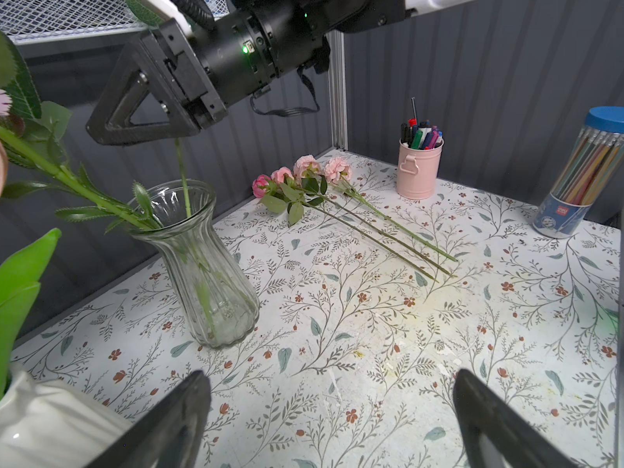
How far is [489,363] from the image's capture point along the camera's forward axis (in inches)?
12.95

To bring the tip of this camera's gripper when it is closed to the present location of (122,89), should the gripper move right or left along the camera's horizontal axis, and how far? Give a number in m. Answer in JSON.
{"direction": "left", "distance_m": 0.144}

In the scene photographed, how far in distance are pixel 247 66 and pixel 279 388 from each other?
341 millimetres

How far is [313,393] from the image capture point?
1.095 ft

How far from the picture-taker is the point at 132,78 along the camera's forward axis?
19.8 cm

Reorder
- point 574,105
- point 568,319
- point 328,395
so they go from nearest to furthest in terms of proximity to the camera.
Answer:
point 328,395, point 568,319, point 574,105

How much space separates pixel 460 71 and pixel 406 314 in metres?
0.531

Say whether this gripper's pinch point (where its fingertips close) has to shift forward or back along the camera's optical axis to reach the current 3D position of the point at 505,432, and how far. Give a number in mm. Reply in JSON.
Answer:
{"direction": "back", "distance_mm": 31}

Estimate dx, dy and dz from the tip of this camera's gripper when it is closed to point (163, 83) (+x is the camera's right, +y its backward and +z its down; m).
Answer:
(-0.114, -0.103, -0.153)

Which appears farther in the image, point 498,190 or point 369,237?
point 498,190

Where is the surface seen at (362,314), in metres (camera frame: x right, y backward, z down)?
(0.081, -0.406, 0.117)

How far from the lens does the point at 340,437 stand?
0.297m

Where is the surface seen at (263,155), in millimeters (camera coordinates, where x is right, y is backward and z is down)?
(-127, -707, -197)

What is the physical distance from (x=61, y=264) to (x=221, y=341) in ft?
1.150

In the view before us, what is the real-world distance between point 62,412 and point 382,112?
0.814 meters

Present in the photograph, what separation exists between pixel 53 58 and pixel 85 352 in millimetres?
402

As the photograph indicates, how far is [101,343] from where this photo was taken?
42.8 cm

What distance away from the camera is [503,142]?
582mm

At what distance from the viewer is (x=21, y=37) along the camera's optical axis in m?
0.290

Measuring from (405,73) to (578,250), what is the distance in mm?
526

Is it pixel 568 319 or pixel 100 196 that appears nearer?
pixel 100 196

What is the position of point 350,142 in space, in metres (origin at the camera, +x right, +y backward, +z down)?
(0.133, -0.886, -0.292)

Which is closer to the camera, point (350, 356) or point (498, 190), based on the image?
point (350, 356)

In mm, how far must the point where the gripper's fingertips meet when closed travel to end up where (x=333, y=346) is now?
298

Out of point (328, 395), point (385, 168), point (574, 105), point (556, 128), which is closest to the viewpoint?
point (328, 395)

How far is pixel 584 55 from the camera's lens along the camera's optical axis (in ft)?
1.418

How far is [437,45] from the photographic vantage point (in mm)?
579
